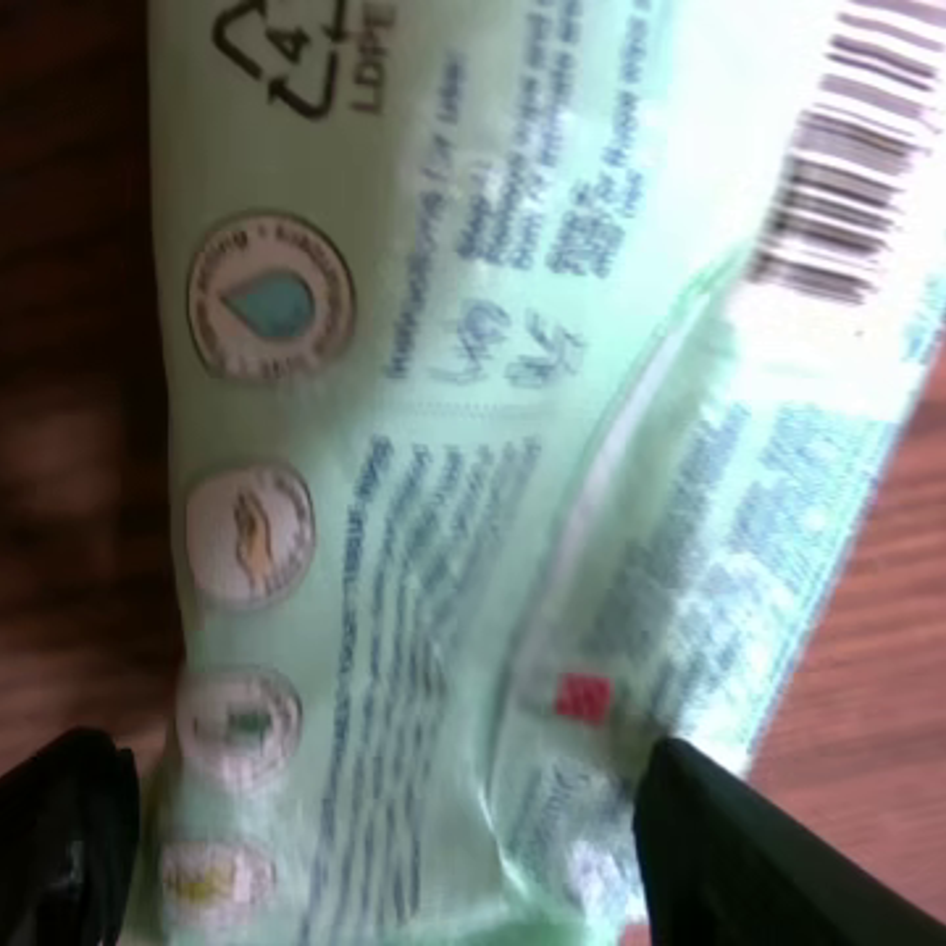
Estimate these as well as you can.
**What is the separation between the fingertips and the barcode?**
78 millimetres

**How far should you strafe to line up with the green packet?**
Right by 16 millimetres

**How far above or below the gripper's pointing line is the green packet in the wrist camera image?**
Up by 60 millimetres

